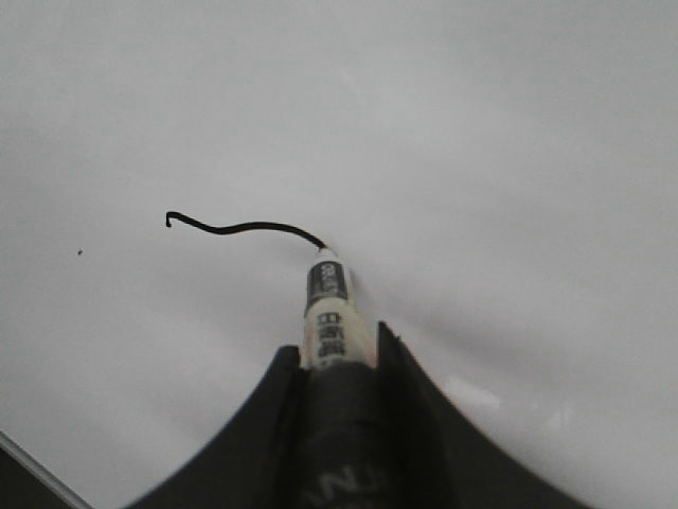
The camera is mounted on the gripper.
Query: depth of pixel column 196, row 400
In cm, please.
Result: 23.7 cm.
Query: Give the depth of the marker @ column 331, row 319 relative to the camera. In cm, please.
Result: 13.4 cm.
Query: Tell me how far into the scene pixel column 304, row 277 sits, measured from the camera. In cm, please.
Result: 21.7 cm.
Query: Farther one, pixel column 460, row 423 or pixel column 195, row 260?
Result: Pixel column 195, row 260.
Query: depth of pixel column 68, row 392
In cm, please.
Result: 26.5 cm.
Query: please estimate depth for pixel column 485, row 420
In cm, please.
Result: 19.1 cm.
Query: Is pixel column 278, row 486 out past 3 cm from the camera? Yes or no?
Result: Yes.
